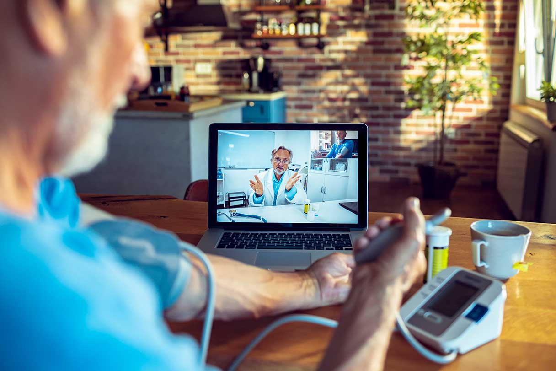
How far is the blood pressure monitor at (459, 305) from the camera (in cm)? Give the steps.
Edge pixels: (400, 310), (504, 310)
True size ≈ 15.8 cm
Apparent size = 504 - 400 = 104 px
Focal length ≈ 510 px
Distance = focal length · true size / apparent size = 510 · 15.8 / 104 = 77.5 cm
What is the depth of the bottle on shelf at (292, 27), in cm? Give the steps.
Edge pixels: (291, 21), (293, 35)
True size ≈ 14.2 cm
Apparent size = √((293 - 291)² + (35 - 21)²) = 14 px
Distance = focal length · true size / apparent size = 510 · 14.2 / 14 = 517.3 cm
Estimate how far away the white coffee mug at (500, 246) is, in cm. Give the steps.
Edge pixels: (470, 234), (531, 234)
True size ≈ 11.5 cm
Apparent size = 531 - 470 = 61 px
Distance = focal length · true size / apparent size = 510 · 11.5 / 61 = 96.1 cm
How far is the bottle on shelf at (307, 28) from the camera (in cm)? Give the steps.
Edge pixels: (307, 22), (307, 35)
True size ≈ 12.8 cm
Apparent size = 35 - 22 = 13 px
Distance = focal length · true size / apparent size = 510 · 12.8 / 13 = 502.2 cm
